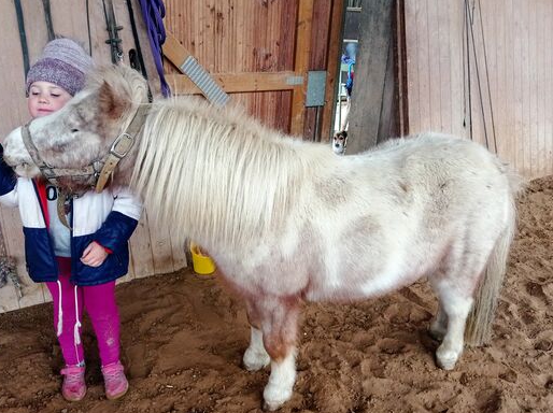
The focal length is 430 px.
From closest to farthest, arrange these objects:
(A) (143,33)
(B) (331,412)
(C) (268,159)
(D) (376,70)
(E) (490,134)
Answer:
(C) (268,159) → (B) (331,412) → (A) (143,33) → (D) (376,70) → (E) (490,134)

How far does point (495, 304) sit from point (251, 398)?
1.44m

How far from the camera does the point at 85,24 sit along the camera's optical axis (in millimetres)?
2535

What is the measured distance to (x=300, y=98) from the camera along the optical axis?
11.5 feet

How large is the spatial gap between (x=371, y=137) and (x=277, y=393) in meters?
2.68

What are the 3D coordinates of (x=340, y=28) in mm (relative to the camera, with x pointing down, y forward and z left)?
(-1446, 3539, -519)

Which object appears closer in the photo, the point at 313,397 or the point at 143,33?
the point at 313,397

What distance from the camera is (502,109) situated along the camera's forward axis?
4709mm

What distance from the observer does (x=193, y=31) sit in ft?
9.61

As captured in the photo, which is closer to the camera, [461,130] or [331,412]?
[331,412]

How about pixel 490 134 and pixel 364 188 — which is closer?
pixel 364 188

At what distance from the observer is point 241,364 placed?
2.33m

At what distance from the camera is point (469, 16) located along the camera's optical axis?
4.14 meters

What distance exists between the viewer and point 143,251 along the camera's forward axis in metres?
3.11

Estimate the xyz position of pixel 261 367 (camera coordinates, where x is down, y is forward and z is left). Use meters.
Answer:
(0.88, 2.29, 0.08)

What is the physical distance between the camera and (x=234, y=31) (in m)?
3.08

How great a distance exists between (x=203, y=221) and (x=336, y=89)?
248 cm

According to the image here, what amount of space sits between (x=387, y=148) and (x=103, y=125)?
139 cm

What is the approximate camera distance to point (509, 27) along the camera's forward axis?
4596 mm

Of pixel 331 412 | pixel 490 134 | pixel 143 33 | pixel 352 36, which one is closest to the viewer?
pixel 331 412

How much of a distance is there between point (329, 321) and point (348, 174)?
124cm

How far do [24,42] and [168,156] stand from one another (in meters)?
1.51

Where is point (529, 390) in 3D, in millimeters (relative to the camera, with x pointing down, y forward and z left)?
(933, 2152, -1279)
